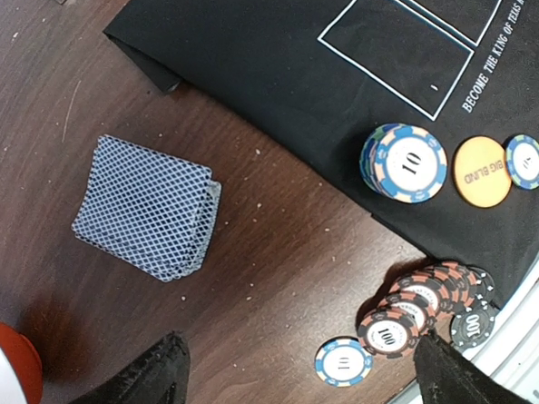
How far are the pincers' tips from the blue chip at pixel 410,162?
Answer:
I'd put it at 10.6 centimeters.
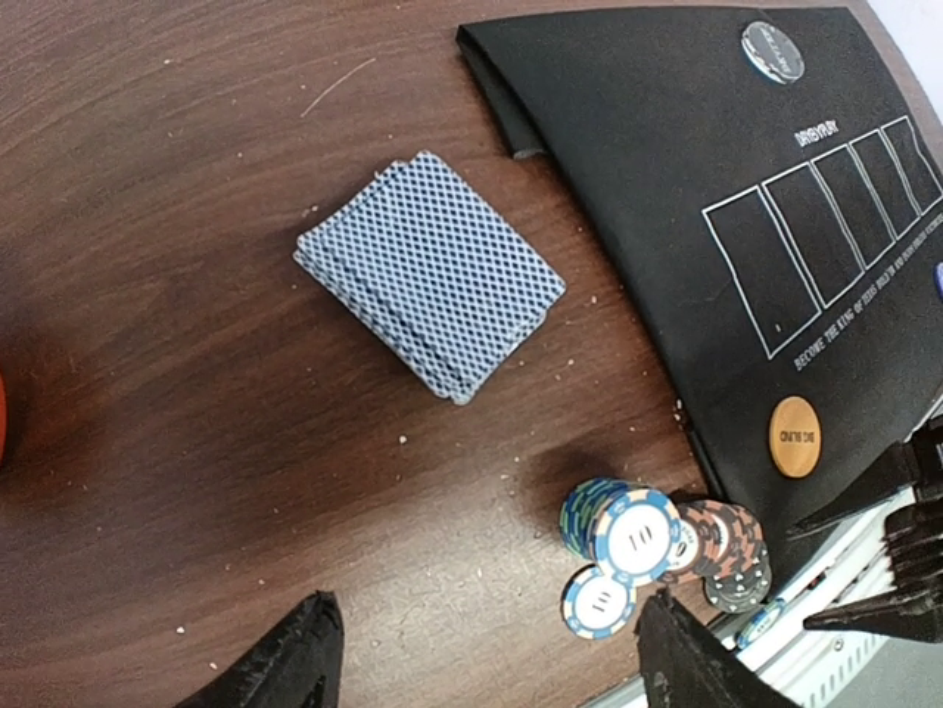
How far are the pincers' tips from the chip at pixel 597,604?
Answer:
I'd put it at 15.3 centimeters.
